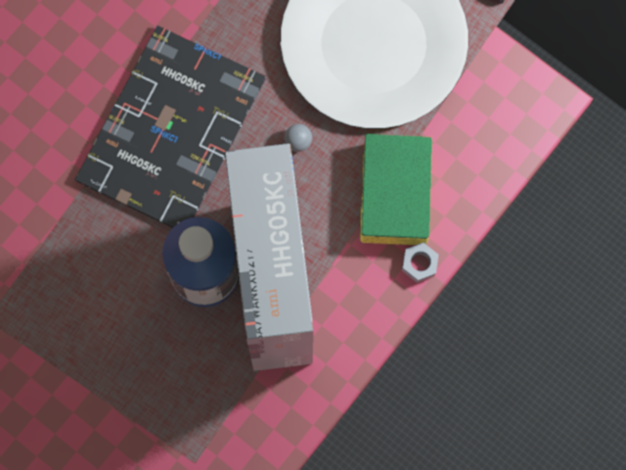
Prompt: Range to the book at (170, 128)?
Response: Approximately 1.67m.

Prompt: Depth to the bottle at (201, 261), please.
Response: Around 1.52m.

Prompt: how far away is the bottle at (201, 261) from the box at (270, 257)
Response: They're about 0.10m apart.

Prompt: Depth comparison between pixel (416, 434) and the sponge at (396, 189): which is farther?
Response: Pixel (416, 434), I'd say.

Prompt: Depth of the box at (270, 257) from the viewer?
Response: The depth is 1.45m.

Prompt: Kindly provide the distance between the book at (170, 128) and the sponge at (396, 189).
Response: I'd say 0.24m.

